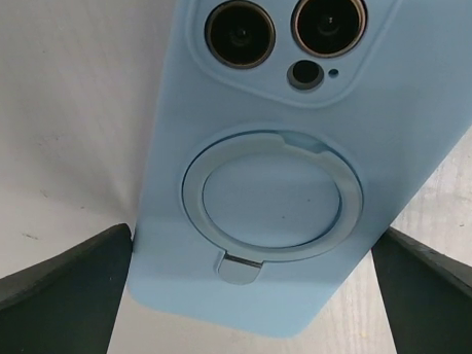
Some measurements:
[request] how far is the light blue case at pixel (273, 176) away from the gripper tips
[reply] The fingertips are 0.036 meters from the light blue case at pixel (273, 176).
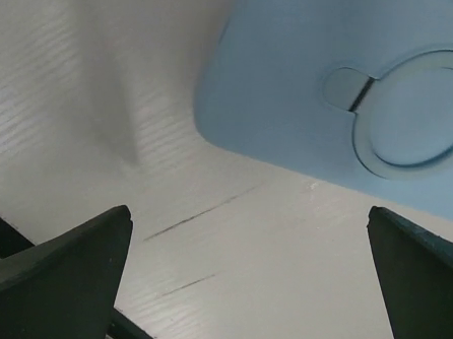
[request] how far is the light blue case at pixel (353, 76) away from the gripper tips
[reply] The fingertips are 0.062 meters from the light blue case at pixel (353, 76).
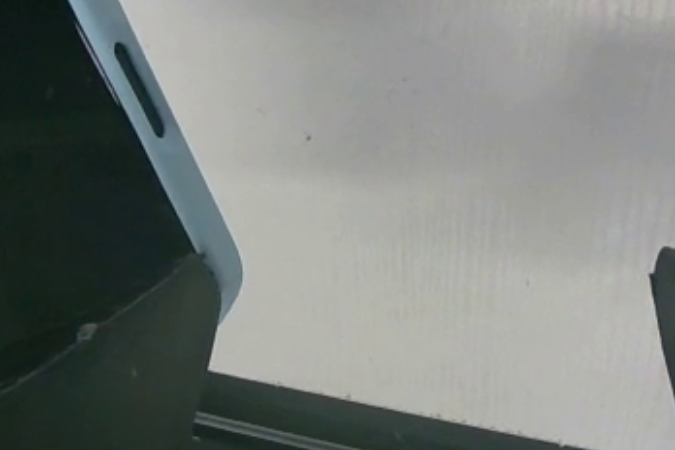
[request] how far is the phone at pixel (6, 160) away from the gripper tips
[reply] The fingertips are 0.088 meters from the phone at pixel (6, 160).
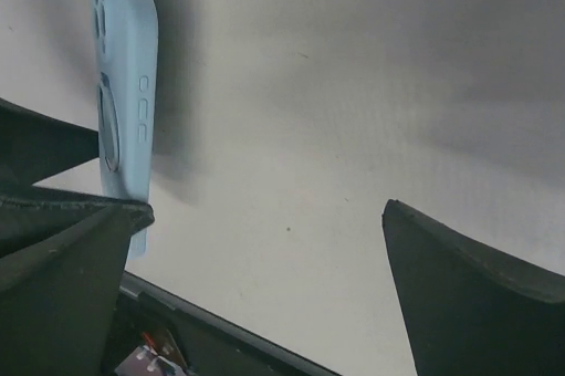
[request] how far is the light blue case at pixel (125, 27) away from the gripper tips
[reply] The fingertips are 0.103 meters from the light blue case at pixel (125, 27).
